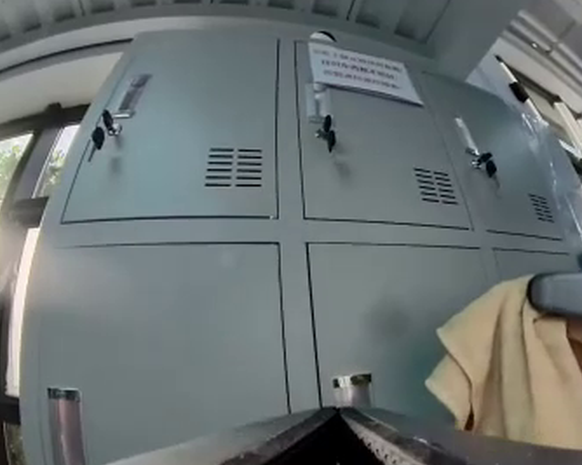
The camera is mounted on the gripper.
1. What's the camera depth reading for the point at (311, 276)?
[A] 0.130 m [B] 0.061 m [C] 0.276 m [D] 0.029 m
C
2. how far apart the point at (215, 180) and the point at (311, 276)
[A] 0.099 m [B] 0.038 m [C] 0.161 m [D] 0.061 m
C
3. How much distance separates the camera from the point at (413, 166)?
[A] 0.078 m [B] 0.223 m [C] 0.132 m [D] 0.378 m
D
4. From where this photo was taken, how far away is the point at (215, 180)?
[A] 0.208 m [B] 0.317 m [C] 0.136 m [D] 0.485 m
B
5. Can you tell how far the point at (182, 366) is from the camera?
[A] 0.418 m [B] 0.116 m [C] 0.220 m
C
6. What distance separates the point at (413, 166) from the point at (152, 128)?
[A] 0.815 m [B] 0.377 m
B
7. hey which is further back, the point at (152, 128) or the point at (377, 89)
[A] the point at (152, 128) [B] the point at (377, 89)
B
